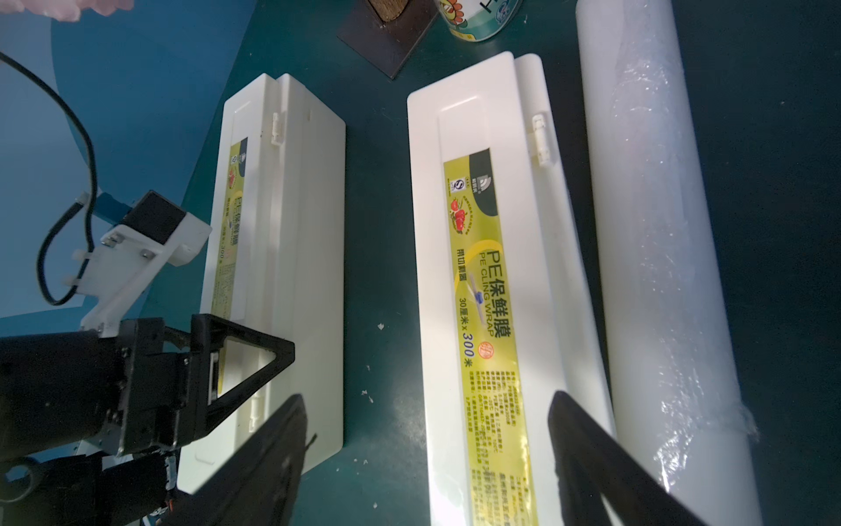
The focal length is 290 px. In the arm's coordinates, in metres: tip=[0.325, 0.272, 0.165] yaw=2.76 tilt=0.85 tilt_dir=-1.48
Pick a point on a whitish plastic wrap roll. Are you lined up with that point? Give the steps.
Whitish plastic wrap roll: pixel (684, 422)
Where the gripper would land if lowered straight down: (482, 388)
Gap right in the picture ≈ 0.086 m
Gap up in the picture ≈ -0.013 m
Picture right, in the arm's axes = (cos(yaw), sin(yaw)) = (cos(2.76), sin(2.76)) = (-0.928, 0.372)
Picture up, in the arm's axes = (-sin(yaw), cos(yaw)) = (-0.372, -0.928)
Move = gap right × picture right + gap up × picture up = 0.086 × (-0.928, 0.372) + (-0.013) × (-0.372, -0.928) = (-0.075, 0.044) m
New position = tip + move = (0.325, 0.272) + (-0.075, 0.044) = (0.250, 0.316) m
Distance to move = √((-0.075)² + 0.044²) = 0.087 m
Lined up (within 0.02 m)? 0.087 ≥ 0.02, so no
